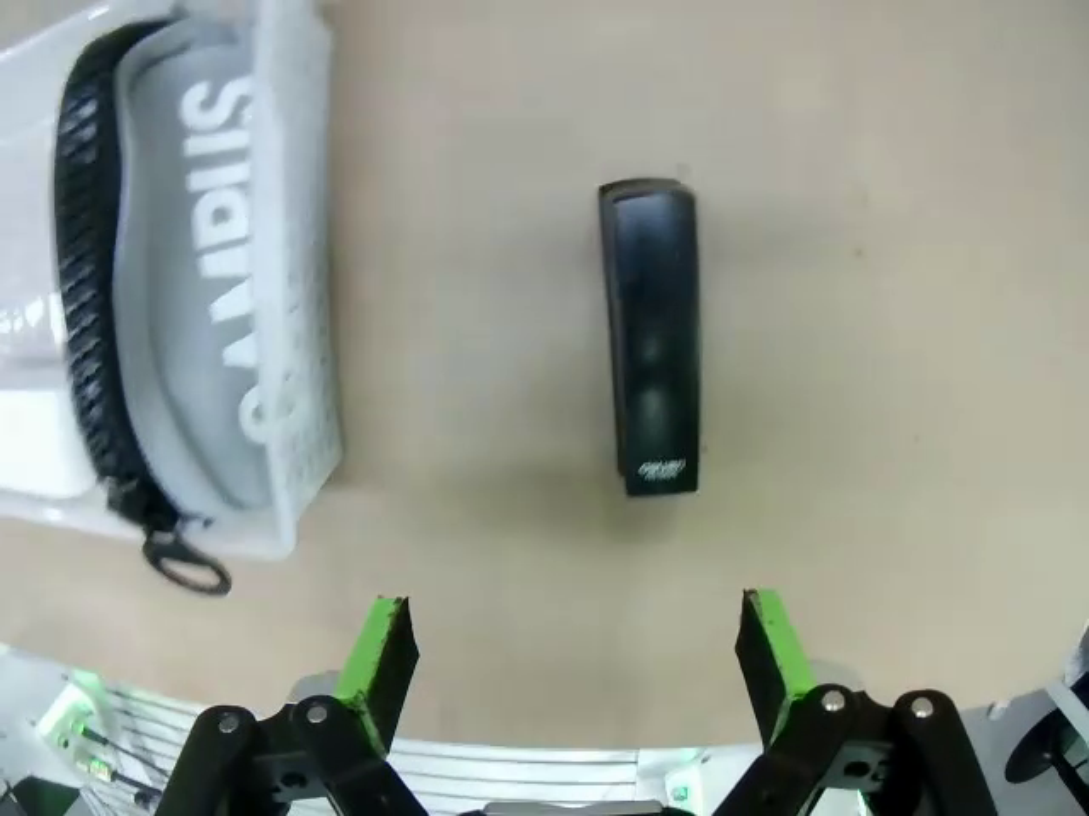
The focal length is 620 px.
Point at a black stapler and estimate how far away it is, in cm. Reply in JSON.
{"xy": [649, 340], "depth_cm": 20.1}
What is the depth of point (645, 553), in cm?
27.3
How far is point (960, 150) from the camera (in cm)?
21.1
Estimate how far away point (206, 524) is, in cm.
20.1
